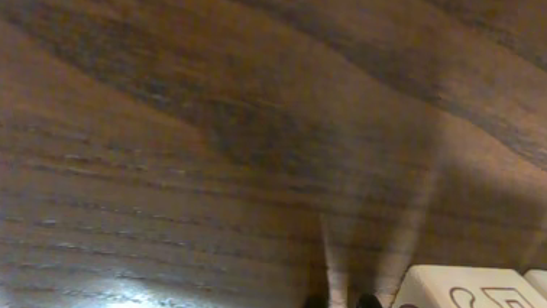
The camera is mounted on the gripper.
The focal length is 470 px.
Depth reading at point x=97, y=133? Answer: Approximately 7.1 cm.
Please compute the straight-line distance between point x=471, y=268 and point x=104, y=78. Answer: Approximately 8.0 cm.
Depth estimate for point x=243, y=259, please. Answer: Approximately 8.5 cm.
